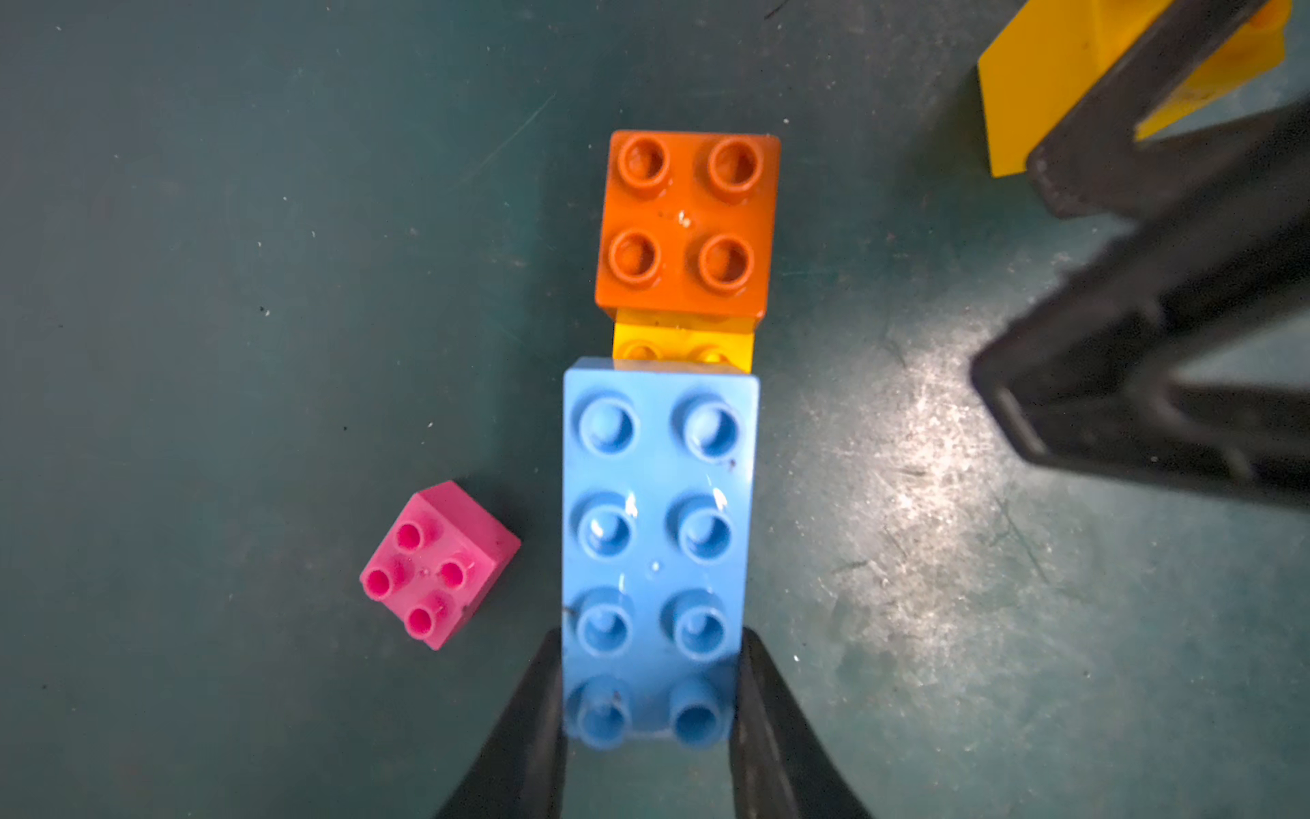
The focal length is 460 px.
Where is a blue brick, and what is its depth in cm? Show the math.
Pixel: (657, 422)
Endpoints: (656, 736), (661, 362)
Span in the image = sqrt((661 - 656)^2 + (736 - 362)^2) = 374 px
True span: about 6.4 cm
Depth = focal length * true span / span in the image = 460 * 6.4 / 374 = 7.9 cm
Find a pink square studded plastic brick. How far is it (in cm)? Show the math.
Pixel: (439, 561)
Endpoints: (391, 530), (484, 596)
Span in the image = sqrt((484 - 391)^2 + (596 - 530)^2) = 114 px
True span: about 3.1 cm
Depth = focal length * true span / span in the image = 460 * 3.1 / 114 = 12.5 cm
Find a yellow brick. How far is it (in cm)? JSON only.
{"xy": [1061, 41], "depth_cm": 9.6}
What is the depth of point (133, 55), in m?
0.157
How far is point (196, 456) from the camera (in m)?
0.158
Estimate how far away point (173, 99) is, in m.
0.156
